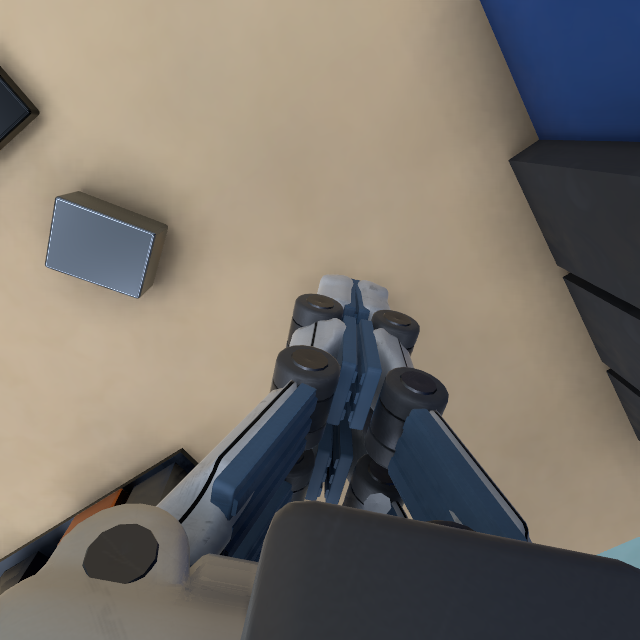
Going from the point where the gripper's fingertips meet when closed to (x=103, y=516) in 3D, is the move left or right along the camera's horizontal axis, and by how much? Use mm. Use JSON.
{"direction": "left", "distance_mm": 34}

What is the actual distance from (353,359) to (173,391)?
0.24 metres

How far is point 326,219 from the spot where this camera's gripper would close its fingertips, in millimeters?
137

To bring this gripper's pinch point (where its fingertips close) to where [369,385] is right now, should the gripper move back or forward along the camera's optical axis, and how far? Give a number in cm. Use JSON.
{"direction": "back", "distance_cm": 4.8}

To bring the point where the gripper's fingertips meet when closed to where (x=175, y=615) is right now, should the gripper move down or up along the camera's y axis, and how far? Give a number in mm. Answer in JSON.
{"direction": "down", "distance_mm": 17}

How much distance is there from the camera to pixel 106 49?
223 millimetres

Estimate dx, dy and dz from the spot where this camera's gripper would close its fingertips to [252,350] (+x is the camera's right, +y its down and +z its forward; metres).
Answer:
(-0.056, 0.009, 0.150)

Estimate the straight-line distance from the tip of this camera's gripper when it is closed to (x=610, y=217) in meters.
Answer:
0.14

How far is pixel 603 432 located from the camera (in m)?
0.34

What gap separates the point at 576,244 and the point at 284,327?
184 mm

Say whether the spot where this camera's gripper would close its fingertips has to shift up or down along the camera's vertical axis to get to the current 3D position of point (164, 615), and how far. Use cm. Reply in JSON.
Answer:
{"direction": "down", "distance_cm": 1.7}

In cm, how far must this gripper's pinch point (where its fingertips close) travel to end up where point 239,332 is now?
15.7

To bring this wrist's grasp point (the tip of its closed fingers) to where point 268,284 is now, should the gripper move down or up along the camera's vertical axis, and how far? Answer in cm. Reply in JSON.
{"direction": "up", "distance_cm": 3.7}

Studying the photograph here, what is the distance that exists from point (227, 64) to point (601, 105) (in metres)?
0.18

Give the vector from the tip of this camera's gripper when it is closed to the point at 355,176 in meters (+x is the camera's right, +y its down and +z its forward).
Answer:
(0.014, -0.100, 0.104)

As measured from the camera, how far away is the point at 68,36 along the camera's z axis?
8.68 inches

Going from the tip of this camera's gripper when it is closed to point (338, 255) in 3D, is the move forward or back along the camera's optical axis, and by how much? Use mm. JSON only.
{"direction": "forward", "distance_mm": 123}

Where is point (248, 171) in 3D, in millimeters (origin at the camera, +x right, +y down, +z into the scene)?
(-43, -89, 250)

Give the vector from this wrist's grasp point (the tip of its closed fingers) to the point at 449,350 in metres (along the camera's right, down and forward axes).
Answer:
(0.087, 0.009, 0.154)

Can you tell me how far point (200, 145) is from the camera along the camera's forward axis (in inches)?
9.59
